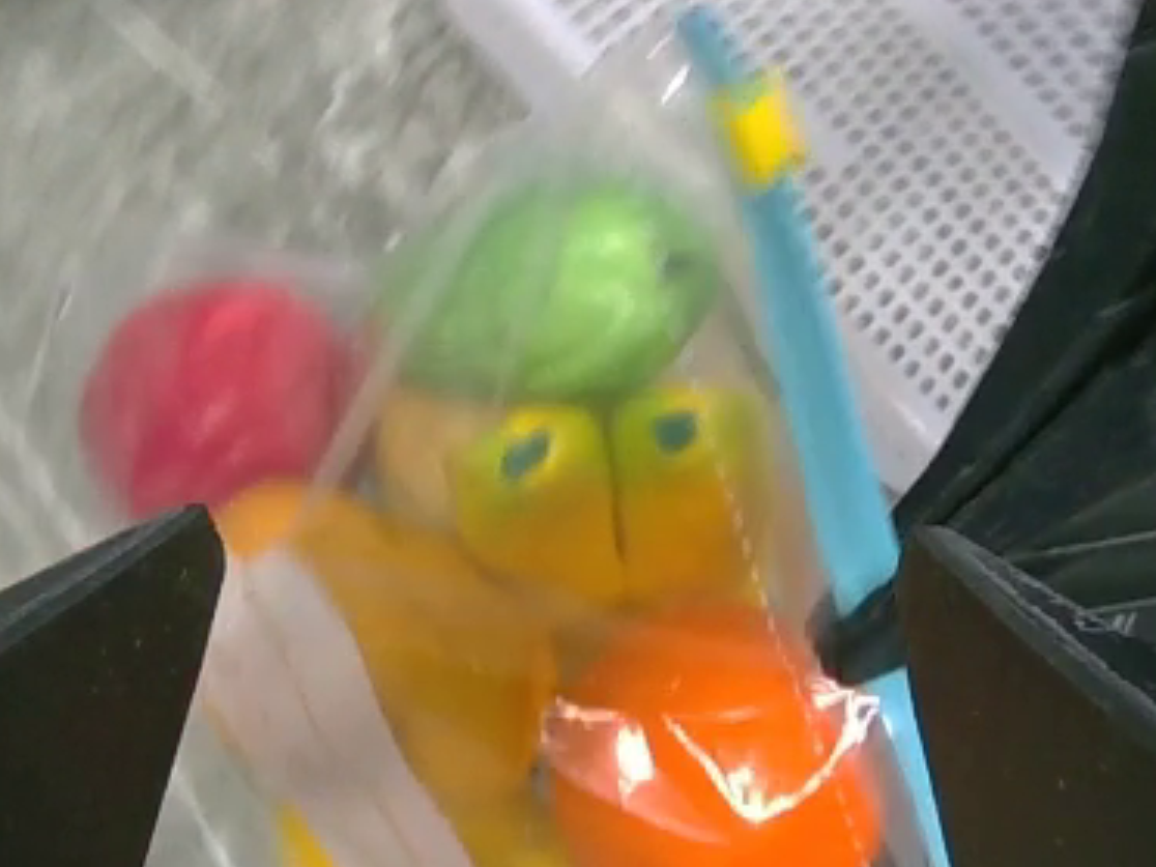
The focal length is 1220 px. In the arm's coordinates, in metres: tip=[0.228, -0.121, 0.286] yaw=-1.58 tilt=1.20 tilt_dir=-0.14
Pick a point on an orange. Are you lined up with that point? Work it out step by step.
Orange: at (713, 781)
Going straight down, the gripper lands at: (311, 689)
Offset right in the image ≈ 0.062 m
Offset up in the image ≈ -0.027 m
Image right, in the arm's axes = (cos(yaw), sin(yaw)) = (cos(-1.58), sin(-1.58)) = (-0.009, -1.000)
Image up, in the arm's axes = (-sin(yaw), cos(yaw)) = (1.000, -0.009)
Move = offset right · image right + offset up · image up = 0.062 · (-0.009, -1.000) + (-0.027) · (1.000, -0.009) = (-0.028, -0.062) m
New position = tip + move = (0.228, -0.121) + (-0.028, -0.062) = (0.200, -0.183) m
Distance to move = √((-0.028)² + (-0.062)²) = 0.068 m
Lined up (within 0.02 m)? 0.068 ≥ 0.02, so no
